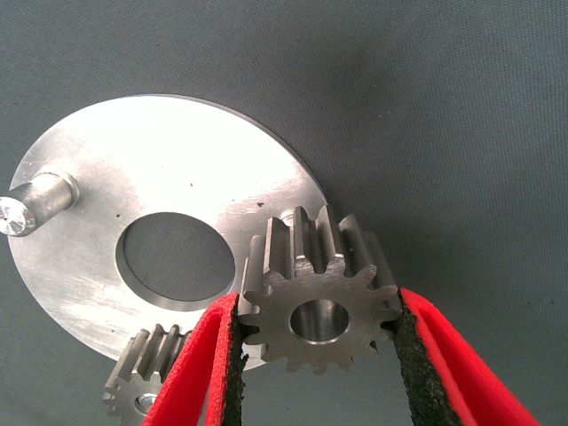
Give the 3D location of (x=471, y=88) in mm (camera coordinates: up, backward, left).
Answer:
(46, -118, -64)

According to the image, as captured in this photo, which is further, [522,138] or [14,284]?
[14,284]

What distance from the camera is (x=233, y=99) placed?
0.119m

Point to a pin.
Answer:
(287,218)

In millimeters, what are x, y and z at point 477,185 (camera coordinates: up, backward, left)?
(13, -134, -75)

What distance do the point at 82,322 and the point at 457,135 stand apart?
7.02 inches

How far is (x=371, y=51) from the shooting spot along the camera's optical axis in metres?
0.112

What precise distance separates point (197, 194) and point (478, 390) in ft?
0.338

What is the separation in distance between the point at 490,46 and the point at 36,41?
150 mm

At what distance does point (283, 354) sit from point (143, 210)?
0.255 feet

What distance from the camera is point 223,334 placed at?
0.077 metres

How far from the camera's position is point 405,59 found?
11.3 centimetres

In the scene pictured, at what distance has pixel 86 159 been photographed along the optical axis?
0.400 ft

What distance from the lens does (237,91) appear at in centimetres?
11.8

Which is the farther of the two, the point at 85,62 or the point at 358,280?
the point at 85,62

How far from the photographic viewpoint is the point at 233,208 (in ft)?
0.428

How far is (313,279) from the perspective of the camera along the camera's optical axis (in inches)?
3.13
